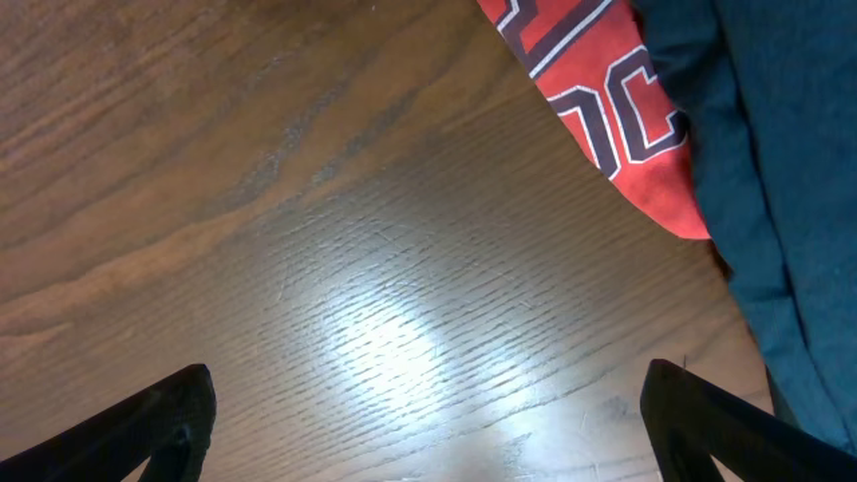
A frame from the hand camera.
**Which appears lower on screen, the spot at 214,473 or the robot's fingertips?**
The spot at 214,473

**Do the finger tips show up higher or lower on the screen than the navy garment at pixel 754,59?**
Lower

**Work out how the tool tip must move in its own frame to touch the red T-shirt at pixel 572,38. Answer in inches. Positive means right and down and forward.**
(2, -3, 5)

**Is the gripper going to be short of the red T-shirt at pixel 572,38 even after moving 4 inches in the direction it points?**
Yes

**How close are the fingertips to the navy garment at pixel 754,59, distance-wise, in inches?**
7

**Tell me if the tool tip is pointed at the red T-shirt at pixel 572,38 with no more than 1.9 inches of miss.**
No

